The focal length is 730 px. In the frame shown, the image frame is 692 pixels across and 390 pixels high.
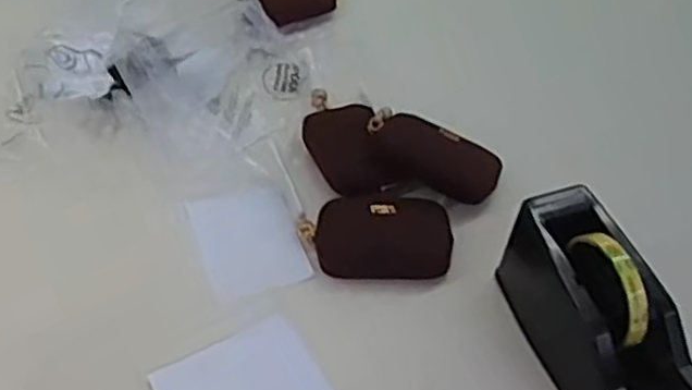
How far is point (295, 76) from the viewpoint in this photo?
2.538 feet

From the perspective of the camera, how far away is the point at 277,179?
654 mm

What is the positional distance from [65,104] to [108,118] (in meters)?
0.046

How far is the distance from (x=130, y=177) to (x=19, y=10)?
326mm

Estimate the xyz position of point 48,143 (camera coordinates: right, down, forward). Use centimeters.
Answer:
(-29.1, -5.1, 70.8)

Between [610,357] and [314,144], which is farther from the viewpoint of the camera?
[314,144]

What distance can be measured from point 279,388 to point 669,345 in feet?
0.870

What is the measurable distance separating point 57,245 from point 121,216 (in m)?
0.066

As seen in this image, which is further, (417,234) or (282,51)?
(282,51)

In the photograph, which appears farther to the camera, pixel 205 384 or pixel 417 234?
pixel 417 234

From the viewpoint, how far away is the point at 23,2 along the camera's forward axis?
34.82 inches

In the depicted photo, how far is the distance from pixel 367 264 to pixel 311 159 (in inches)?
5.37

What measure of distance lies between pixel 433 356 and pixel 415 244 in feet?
0.315

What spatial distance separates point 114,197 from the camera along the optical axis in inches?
27.29

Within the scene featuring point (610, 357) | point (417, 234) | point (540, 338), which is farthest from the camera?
point (417, 234)

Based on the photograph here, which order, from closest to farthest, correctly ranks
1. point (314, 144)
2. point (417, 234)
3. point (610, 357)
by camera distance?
point (610, 357) < point (417, 234) < point (314, 144)

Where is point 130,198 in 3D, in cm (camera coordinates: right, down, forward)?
(-20.7, 0.4, 69.3)

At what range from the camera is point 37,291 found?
0.679 meters

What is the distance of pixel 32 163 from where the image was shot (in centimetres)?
69.7

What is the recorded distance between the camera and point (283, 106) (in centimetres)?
74.1

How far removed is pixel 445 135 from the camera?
2.236ft

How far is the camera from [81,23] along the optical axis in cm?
84.1

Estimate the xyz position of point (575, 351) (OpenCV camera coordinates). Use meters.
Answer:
(0.158, 0.108, 0.502)
